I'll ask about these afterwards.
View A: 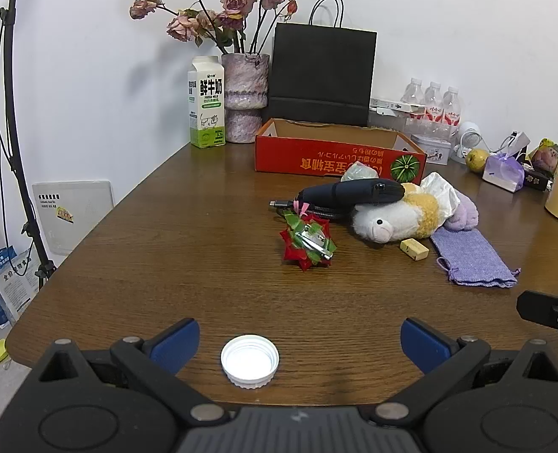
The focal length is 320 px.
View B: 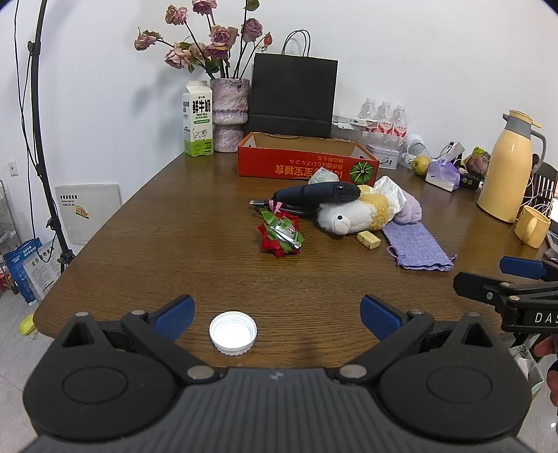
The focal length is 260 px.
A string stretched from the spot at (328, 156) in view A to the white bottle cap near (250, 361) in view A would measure 17.4 inches.
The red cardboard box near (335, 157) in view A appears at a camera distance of 22.5 inches.
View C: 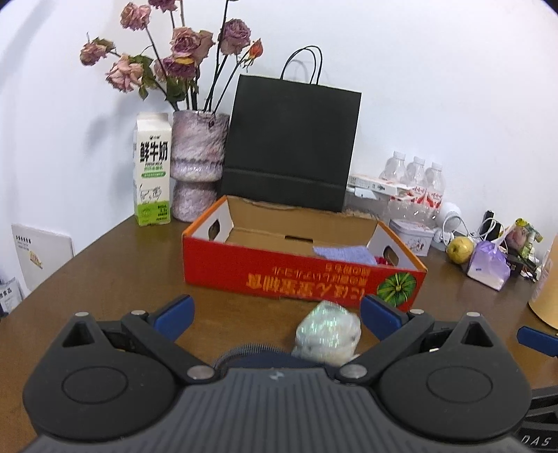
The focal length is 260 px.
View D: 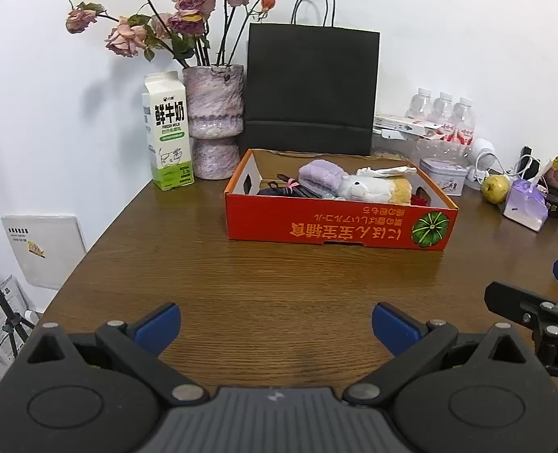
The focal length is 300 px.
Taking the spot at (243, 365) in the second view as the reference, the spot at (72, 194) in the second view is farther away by 29.1 inches.
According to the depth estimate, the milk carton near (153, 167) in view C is 18.3 inches from the camera.
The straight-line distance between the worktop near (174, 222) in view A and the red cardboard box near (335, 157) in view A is 12.4 inches.
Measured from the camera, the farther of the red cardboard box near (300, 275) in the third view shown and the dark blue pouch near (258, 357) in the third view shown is the red cardboard box.
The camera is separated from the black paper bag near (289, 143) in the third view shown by 19.5 inches.
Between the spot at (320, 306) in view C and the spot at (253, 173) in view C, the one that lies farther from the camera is the spot at (253, 173) in view C.
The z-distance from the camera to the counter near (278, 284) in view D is 13.4 inches.
